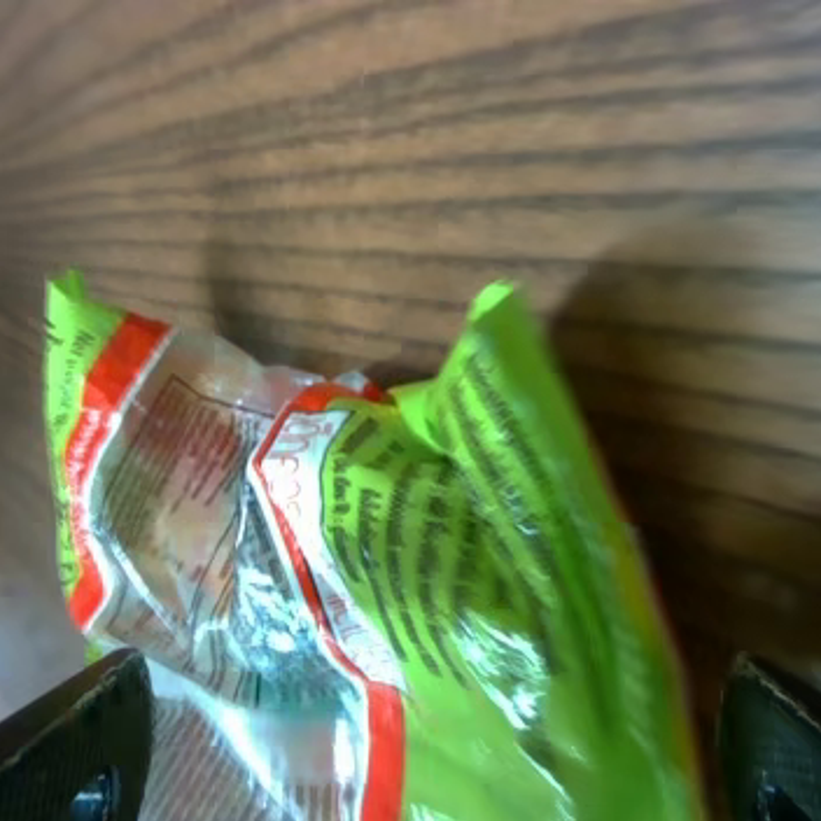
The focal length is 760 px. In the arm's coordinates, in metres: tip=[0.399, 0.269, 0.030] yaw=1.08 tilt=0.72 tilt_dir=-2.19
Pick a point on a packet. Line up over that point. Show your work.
Packet: pixel (353, 549)
Going straight down, the gripper lands at: (467, 665)
Error right in the picture ≈ -0.019 m
Error up in the picture ≈ 0.012 m
Picture right, in the arm's axes = (cos(yaw), sin(yaw)) = (cos(1.08), sin(1.08)) = (0.471, 0.882)
Picture up, in the arm's axes = (-sin(yaw), cos(yaw)) = (-0.882, 0.471)
Move = error right × picture right + error up × picture up = -0.019 × (0.471, 0.882) + 0.012 × (-0.882, 0.471) = (-0.020, -0.011) m
New position = tip + move = (0.399, 0.269) + (-0.020, -0.011) = (0.379, 0.258) m
Length of the move = √((-0.020)² + (-0.011)²) = 0.023 m
Already lined up (within 0.02 m)? 0.023 ≥ 0.02, so no
